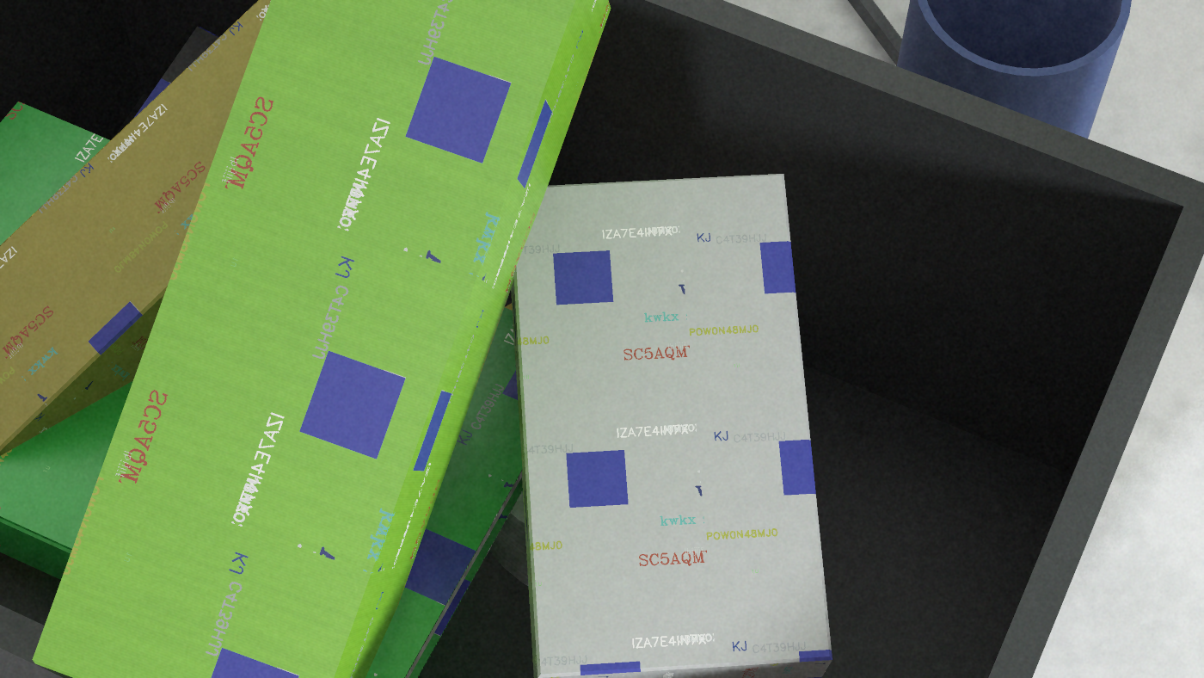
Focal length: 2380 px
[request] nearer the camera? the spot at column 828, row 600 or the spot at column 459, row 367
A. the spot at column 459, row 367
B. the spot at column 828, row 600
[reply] A.
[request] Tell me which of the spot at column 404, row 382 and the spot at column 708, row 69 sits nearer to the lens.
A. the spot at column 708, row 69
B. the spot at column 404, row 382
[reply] B.
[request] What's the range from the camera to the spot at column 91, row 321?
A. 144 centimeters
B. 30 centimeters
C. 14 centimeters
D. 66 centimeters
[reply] D.
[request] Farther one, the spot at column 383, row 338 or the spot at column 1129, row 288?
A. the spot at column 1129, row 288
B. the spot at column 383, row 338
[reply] A.
